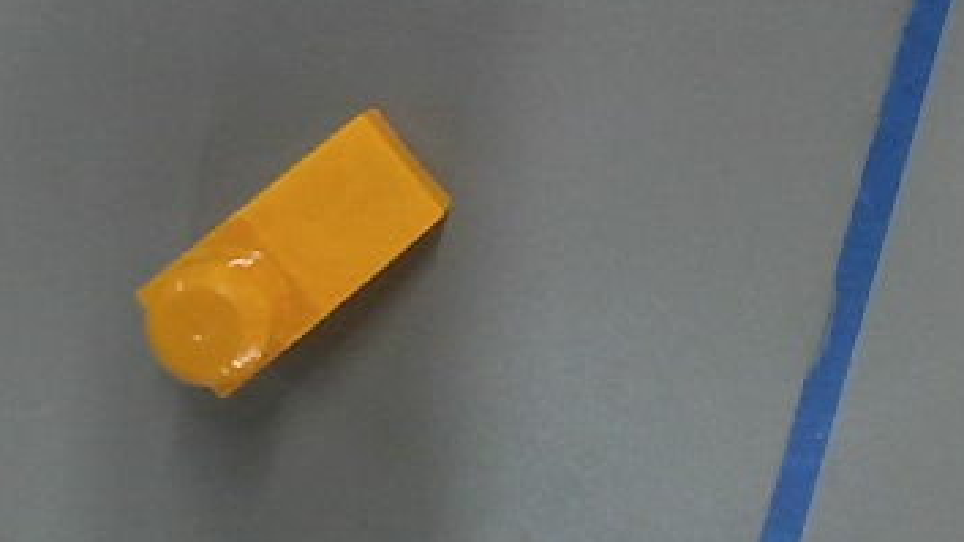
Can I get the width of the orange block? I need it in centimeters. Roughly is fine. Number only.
3

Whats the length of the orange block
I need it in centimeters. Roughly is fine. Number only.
7

